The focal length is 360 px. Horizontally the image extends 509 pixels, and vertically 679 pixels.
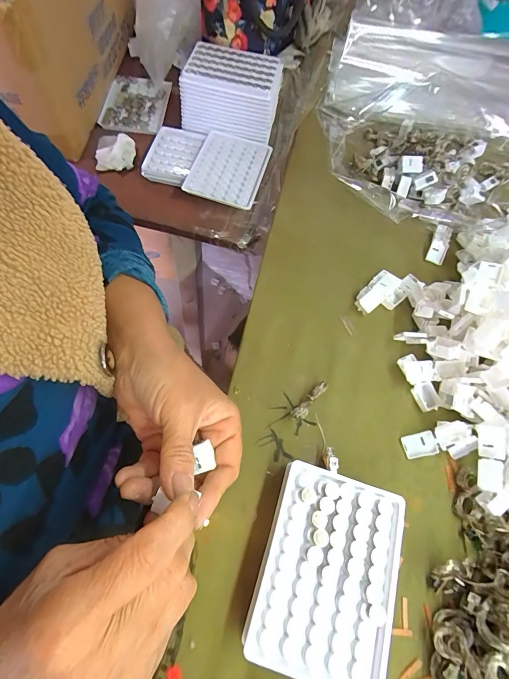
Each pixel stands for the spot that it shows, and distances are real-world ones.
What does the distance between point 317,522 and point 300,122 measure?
0.53 m

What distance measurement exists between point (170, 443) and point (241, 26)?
24.49 inches

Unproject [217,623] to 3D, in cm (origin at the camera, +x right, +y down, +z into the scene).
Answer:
(-2.7, 20.5, 25.7)

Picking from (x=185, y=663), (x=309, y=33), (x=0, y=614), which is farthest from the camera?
(x=309, y=33)

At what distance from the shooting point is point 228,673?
246 mm

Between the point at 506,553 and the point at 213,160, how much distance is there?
0.55 metres

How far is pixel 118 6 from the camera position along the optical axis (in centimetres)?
55.8

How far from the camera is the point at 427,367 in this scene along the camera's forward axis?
1.126 ft

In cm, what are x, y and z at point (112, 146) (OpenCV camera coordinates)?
(-19.5, -26.4, 48.8)

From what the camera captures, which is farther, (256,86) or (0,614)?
(256,86)

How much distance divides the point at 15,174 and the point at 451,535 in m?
0.42

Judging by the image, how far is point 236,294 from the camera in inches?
49.30

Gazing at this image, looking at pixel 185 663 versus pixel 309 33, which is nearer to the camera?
pixel 185 663

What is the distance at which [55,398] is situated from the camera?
25.0 centimetres

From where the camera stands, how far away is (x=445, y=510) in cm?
30.9

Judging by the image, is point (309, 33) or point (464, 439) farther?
point (309, 33)

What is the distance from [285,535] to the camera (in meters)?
0.27

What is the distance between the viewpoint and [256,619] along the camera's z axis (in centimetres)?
24.5

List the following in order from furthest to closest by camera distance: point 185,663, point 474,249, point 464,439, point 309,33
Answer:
point 309,33
point 474,249
point 464,439
point 185,663

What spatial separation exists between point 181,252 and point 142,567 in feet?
1.65

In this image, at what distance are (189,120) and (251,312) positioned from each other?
0.32 m

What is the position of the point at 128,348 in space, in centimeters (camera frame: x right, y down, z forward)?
(-9.2, 0.7, 26.1)

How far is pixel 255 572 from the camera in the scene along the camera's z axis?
0.28 metres
